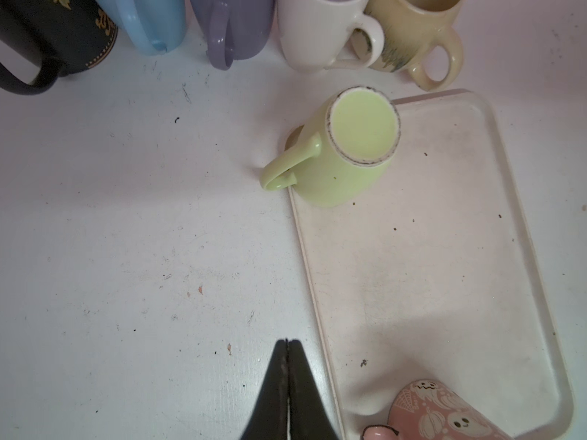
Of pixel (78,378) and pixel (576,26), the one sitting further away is pixel (576,26).
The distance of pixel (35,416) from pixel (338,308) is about 302mm.
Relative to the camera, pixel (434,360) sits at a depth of 280mm.
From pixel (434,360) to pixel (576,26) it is 472mm.
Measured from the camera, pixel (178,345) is 247mm away.
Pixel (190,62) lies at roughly 270mm from the camera.
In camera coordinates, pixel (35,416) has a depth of 225mm.
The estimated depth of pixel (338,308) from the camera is 269mm.
